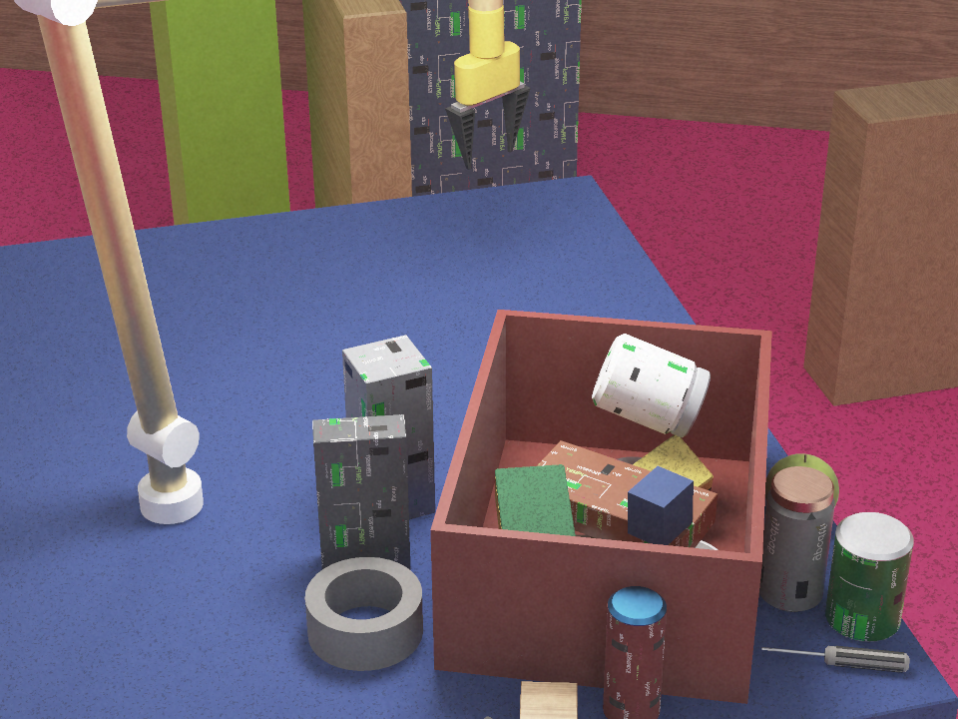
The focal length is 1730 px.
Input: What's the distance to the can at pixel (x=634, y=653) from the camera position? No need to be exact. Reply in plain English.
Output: 1.5 m, roughly.
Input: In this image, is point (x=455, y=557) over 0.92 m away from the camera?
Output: Yes
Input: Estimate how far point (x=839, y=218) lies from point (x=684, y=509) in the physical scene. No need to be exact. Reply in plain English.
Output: The distance is about 1.8 m.
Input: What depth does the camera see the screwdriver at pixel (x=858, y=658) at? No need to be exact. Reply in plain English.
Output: I'd estimate 1.7 m.
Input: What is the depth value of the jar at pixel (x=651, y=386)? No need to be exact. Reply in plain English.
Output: Estimated at 1.8 m.
